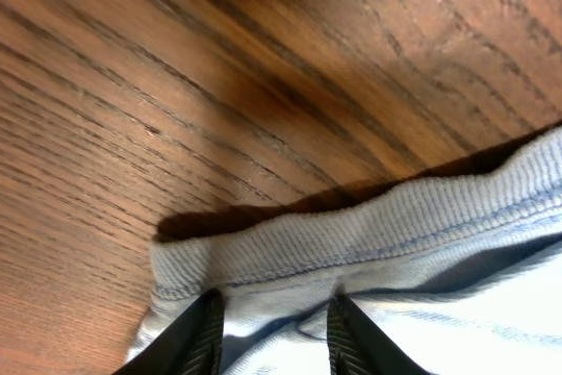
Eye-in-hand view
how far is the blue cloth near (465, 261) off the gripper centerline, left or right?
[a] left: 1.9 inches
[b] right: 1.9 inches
[b]

